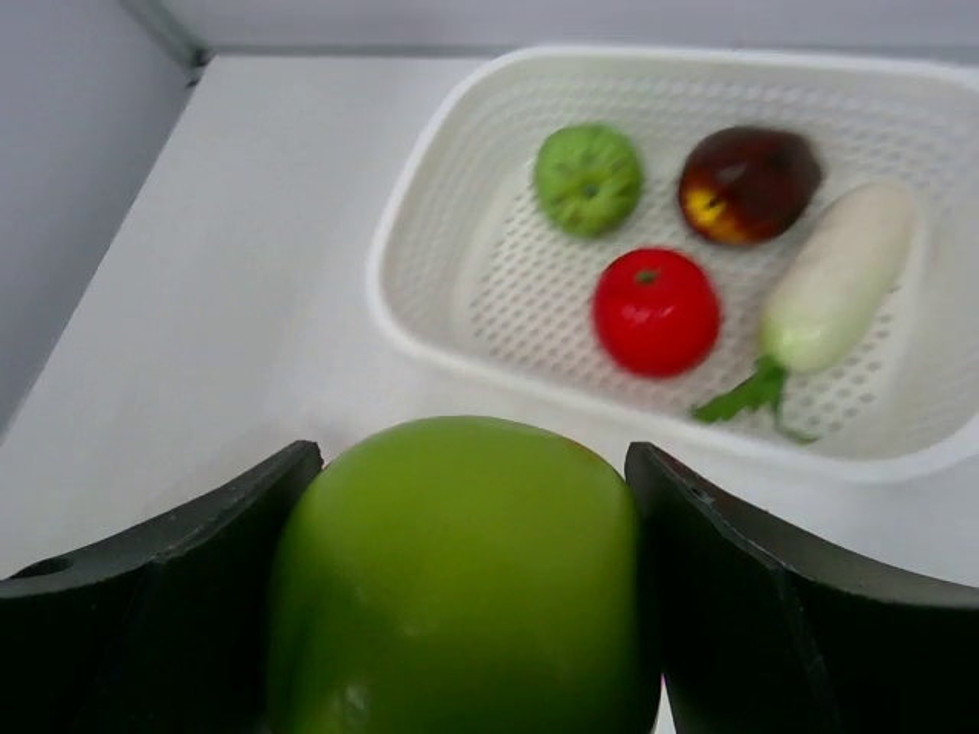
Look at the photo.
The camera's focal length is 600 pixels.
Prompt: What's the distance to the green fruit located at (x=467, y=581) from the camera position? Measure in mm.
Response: approximately 91 mm

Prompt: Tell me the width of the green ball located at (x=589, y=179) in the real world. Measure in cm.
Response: approximately 7.2 cm

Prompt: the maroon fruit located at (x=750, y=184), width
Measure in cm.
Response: approximately 7.8 cm

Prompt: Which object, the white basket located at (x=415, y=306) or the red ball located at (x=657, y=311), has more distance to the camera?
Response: the white basket

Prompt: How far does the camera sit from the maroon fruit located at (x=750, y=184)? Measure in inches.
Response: approximately 13.6 in

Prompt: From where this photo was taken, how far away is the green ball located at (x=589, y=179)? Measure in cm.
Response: approximately 38.7 cm

